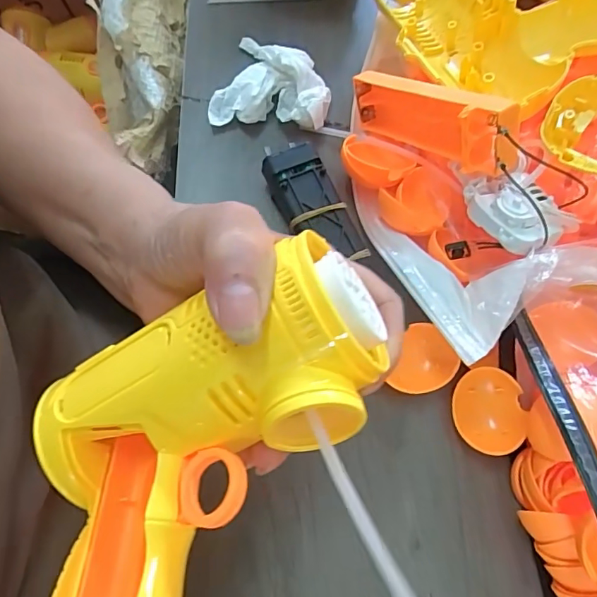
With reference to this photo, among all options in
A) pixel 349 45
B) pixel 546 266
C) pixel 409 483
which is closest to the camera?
pixel 546 266

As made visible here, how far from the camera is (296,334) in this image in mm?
146

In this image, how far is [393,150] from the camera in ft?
0.953

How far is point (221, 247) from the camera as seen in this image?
0.476 ft

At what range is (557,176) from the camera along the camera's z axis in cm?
25.8

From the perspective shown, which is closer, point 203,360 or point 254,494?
point 203,360

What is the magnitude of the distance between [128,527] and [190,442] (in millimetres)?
49

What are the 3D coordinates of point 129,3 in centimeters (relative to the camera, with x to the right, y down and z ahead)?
(-11.6, -20.3, 33.5)

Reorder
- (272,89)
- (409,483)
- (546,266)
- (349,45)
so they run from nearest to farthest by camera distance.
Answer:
(546,266) < (409,483) < (272,89) < (349,45)

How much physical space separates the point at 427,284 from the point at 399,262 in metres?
0.020

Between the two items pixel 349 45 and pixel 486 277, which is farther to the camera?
pixel 349 45

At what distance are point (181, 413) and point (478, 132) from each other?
0.189 meters

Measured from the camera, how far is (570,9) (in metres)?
0.271

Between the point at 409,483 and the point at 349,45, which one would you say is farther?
the point at 349,45

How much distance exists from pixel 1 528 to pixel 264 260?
0.502 feet

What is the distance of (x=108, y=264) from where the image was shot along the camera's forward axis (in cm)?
21.9

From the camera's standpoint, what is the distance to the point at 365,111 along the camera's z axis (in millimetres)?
309

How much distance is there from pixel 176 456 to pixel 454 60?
0.927 ft

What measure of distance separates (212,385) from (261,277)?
0.039 m

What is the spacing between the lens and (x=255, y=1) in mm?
350

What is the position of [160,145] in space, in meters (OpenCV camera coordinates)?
(-0.092, -0.103, 0.325)

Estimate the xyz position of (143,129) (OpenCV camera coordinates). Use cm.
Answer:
(-10.1, -11.1, 31.8)
